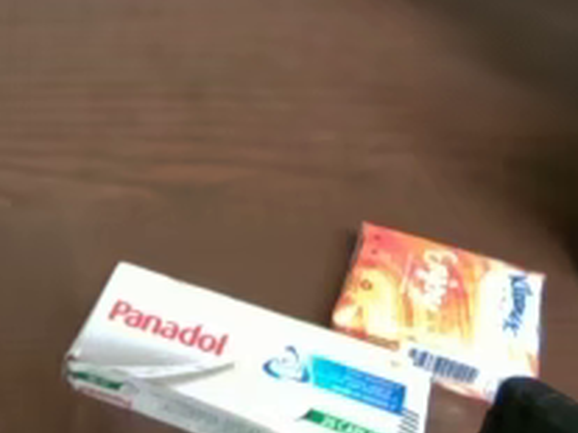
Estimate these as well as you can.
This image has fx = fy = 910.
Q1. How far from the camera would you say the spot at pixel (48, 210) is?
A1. 418 mm

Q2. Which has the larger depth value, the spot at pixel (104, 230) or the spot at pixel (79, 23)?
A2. The spot at pixel (79, 23)

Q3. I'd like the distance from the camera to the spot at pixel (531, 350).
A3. 388 mm

